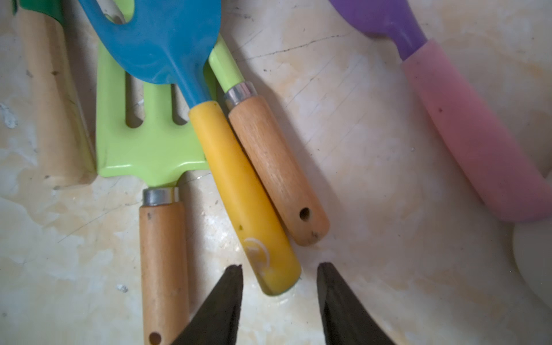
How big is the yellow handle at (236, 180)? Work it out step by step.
Real span ≈ 10.1 cm
Opposite edges: (201, 103), (286, 289)
Apparent span = √((286 - 201)² + (289 - 103)²) = 205 px
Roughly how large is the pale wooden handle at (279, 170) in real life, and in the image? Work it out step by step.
Real span ≈ 8.0 cm
Opposite edges: (242, 101), (317, 241)
Apparent span = √((317 - 242)² + (241 - 101)²) = 159 px
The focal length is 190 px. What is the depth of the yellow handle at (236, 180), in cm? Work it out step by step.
Distance = focal length × real span / apparent span = 190 × 10.1 / 205 = 9.4 cm
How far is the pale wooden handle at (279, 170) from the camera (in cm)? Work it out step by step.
Distance = focal length × real span / apparent span = 190 × 8.0 / 159 = 9.6 cm
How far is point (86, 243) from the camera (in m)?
0.128
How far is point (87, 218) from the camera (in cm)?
12.7
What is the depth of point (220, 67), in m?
0.104
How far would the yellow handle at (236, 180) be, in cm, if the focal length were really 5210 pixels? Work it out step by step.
Distance = focal length × real span / apparent span = 5210 × 10.1 / 205 = 256.7 cm
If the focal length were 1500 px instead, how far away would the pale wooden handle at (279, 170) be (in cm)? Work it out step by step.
Distance = focal length × real span / apparent span = 1500 × 8.0 / 159 = 75.5 cm
